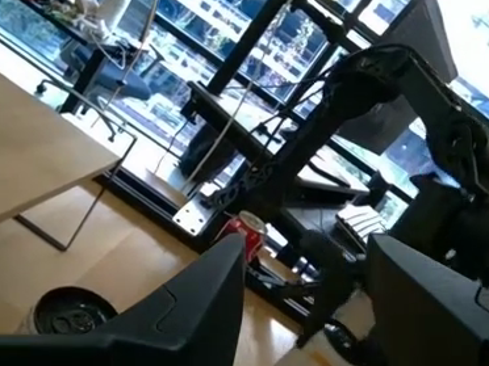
(1) As viewed from the wrist camera, by how much is the can near [70, 311] above or below the gripper's line?
Solution: down: 107 mm
(2) Gripper needs to go left or right to reach the can near [70, 311]?
Solution: left
(3) what's the forward distance to the can near [70, 311] from the fingertips along the gripper's axis
Solution: 114 mm
